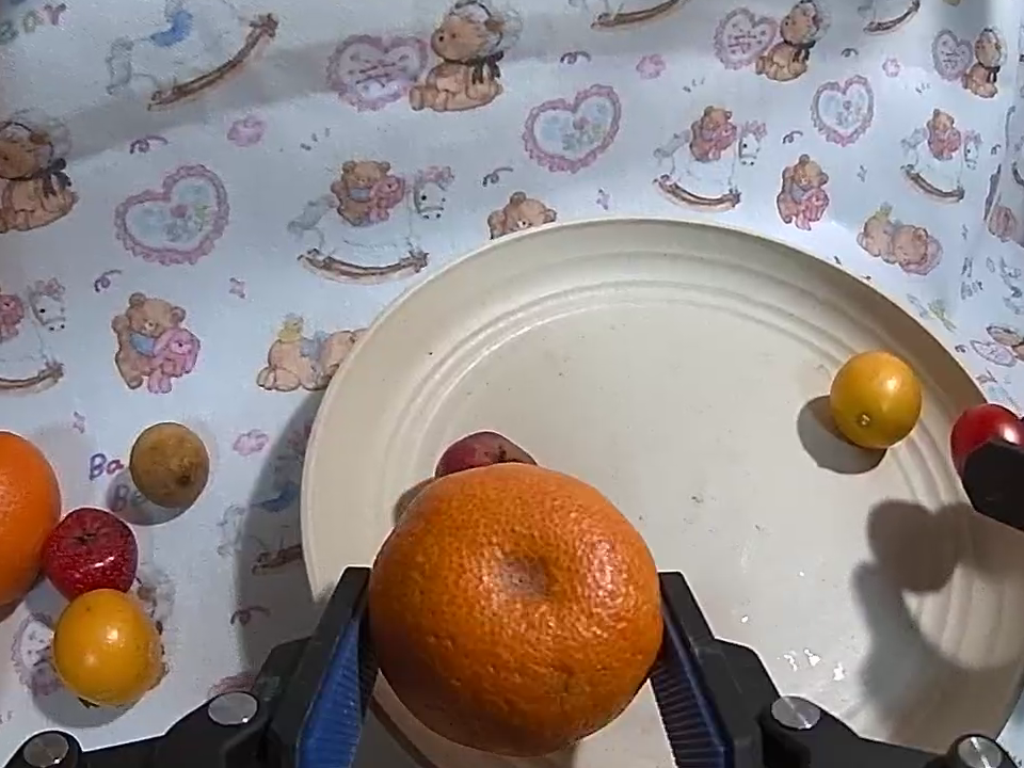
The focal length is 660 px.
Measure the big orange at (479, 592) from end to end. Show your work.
Physical span ≈ 4.6 cm
Edge pixels: (383, 544), (645, 675)
Span in the image = √((645 - 383)² + (675 - 544)²) = 293 px
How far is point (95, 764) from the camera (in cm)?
6.4
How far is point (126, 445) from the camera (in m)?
0.185
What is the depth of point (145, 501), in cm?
17.2
